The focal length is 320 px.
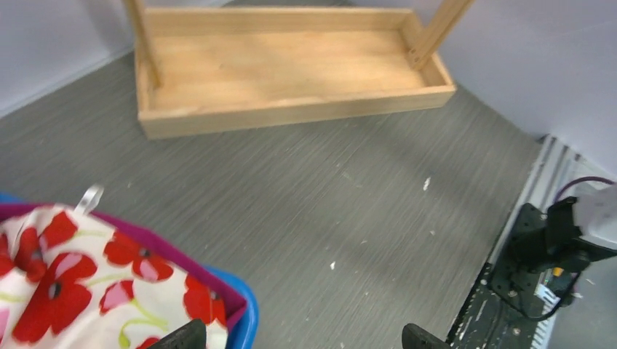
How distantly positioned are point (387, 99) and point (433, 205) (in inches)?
7.24

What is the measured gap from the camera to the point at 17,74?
1.362ft

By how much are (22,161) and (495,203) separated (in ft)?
2.263

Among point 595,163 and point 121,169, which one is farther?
point 595,163

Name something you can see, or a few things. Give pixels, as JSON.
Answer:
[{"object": "skirt", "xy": [65, 290]}]

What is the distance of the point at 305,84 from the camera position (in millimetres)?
494

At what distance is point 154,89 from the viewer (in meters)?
0.446

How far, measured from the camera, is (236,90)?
1.543 ft

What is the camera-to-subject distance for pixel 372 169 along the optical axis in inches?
19.46

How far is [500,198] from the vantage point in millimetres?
526

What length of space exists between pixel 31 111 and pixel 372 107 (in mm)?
475

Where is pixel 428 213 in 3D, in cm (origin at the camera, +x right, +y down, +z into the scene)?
(19.1, 5.9, 50.0)

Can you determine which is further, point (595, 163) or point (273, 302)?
point (595, 163)

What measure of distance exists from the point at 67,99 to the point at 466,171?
0.610 metres

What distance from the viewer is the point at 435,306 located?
460 millimetres

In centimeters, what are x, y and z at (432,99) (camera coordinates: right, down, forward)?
(20.7, -12.9, 52.0)

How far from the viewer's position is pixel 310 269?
0.436 m
